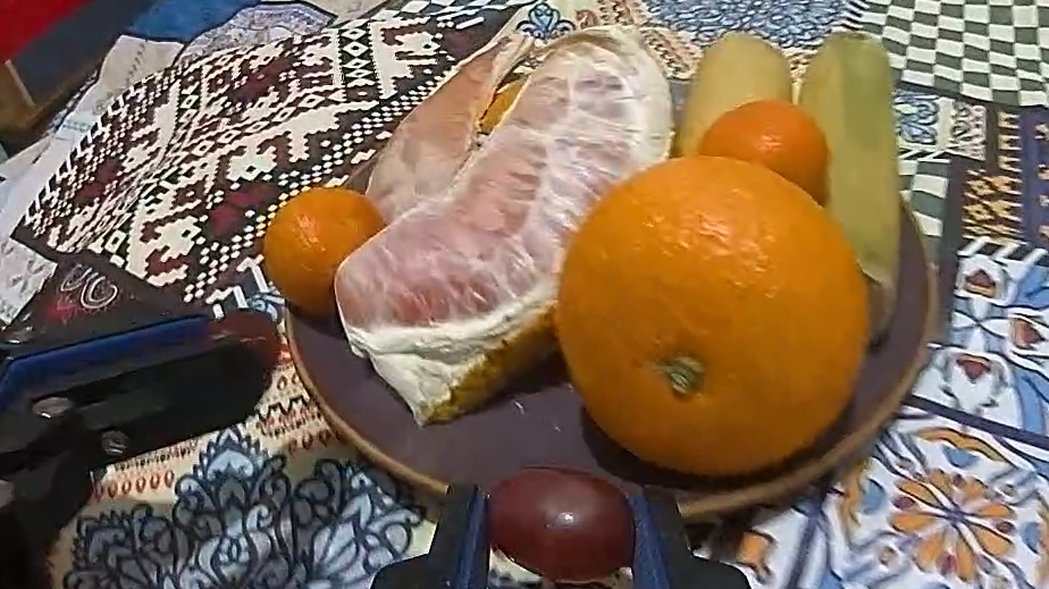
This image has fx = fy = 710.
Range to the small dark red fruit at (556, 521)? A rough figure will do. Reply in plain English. The distance between the lens and the small dark red fruit at (556, 521) is 11 cm.
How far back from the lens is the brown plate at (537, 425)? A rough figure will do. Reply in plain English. The brown plate at (537, 425) lies at roughly 18 cm from the camera.
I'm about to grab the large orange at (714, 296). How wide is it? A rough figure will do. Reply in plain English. Width-wise, the large orange at (714, 296) comes in at 6 cm.
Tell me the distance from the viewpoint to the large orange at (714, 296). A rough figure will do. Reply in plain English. In this image, the depth of the large orange at (714, 296) is roughly 12 cm.
